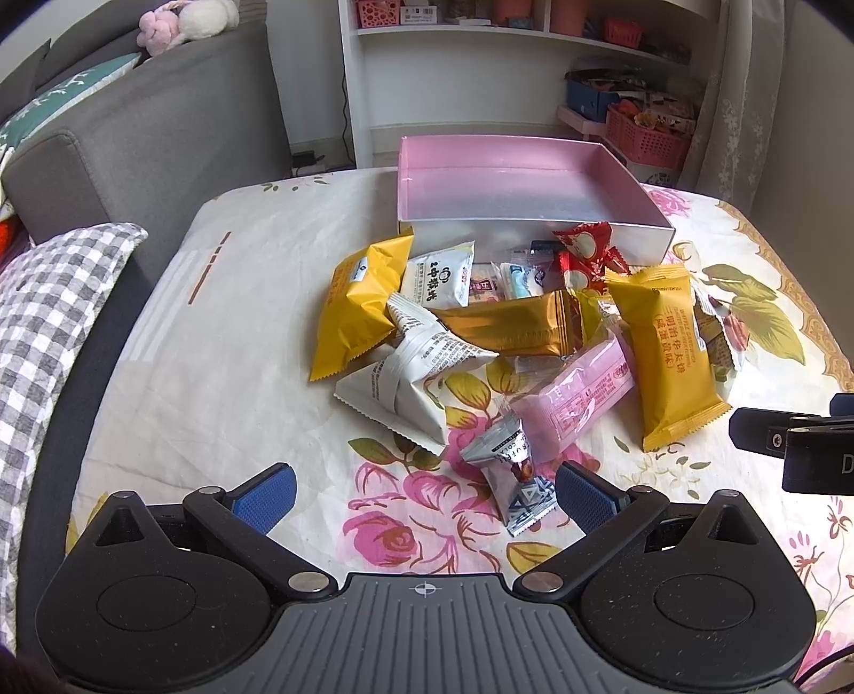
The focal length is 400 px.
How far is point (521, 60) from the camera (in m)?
0.933
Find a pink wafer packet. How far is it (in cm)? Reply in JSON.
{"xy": [555, 413], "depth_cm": 21.4}
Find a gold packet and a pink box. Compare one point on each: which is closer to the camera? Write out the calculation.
Gold packet: pixel (535, 326), depth ~ 24.6 cm
Pink box: pixel (502, 191), depth ~ 40.9 cm
Comparison: 24.6 < 40.9
Answer: gold packet
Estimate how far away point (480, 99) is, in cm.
105.2
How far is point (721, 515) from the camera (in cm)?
7.3
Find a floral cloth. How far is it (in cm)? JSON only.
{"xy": [185, 423], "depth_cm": 25.2}
